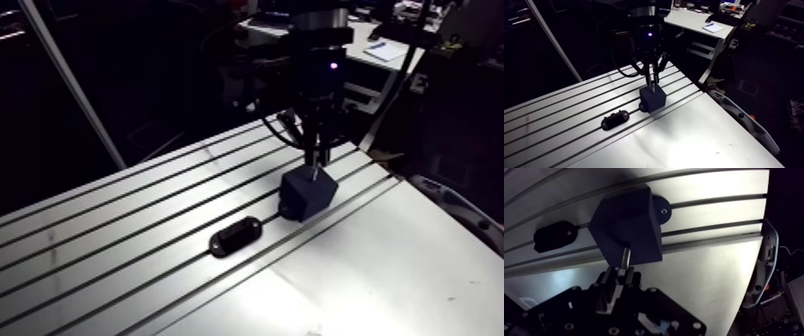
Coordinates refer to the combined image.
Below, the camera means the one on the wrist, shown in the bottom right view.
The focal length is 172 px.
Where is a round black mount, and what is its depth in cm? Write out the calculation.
Location: (661, 208)
Opposite edges: (659, 195), (666, 222)
Apparent span = √((666 - 659)² + (222 - 195)²) = 28 px
Actual span ≈ 3.9 cm
Depth = focal length × actual span / apparent span = 172 × 3.9 / 28 = 24.0 cm
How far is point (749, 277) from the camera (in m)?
0.34
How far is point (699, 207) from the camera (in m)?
0.24
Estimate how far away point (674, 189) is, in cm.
22.4
